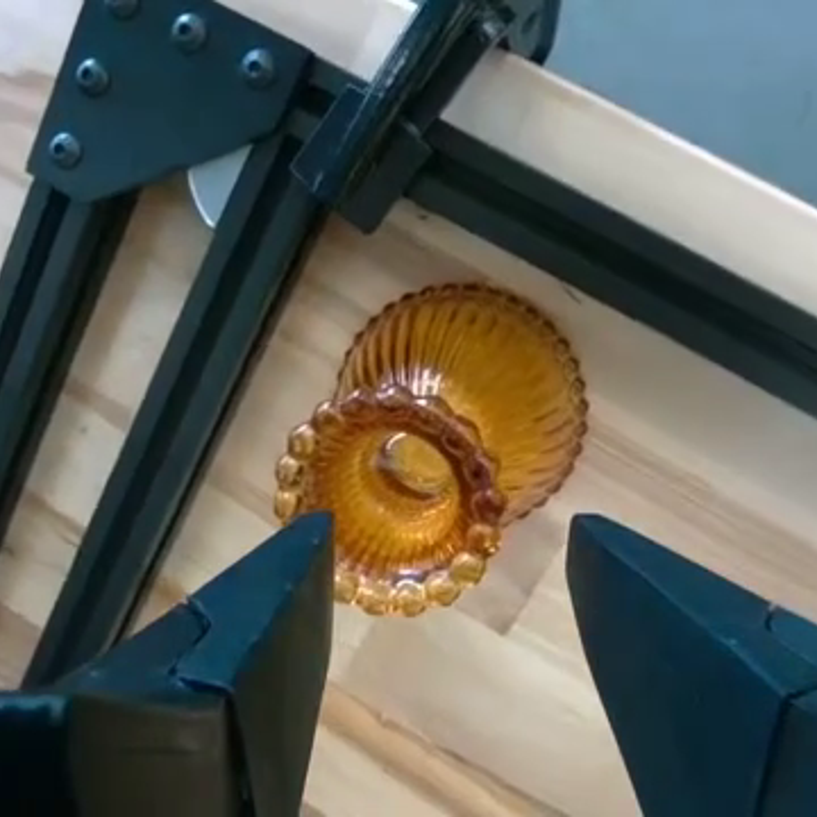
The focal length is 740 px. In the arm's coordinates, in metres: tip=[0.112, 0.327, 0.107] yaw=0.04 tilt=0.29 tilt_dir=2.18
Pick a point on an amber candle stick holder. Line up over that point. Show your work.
Amber candle stick holder: at (436, 443)
Going straight down, the gripper lands at: (460, 524)
Error right in the picture ≈ -0.004 m
Error up in the picture ≈ 0.013 m
Picture right, in the arm's axes = (cos(yaw), sin(yaw)) = (cos(0.04), sin(0.04)) = (0.999, 0.040)
Picture up, in the arm's axes = (-sin(yaw), cos(yaw)) = (-0.040, 0.999)
Move = error right * picture right + error up * picture up = -0.004 * (0.999, 0.040) + 0.013 * (-0.040, 0.999) = (-0.005, 0.013) m
New position = tip + move = (0.112, 0.327) + (-0.005, 0.013) = (0.107, 0.340) m
Distance to move = sqrt((-0.005)^2 + 0.013^2) = 0.014 m
Lined up to begin with (within 0.02 m)? 0.014 < 0.02, so yes
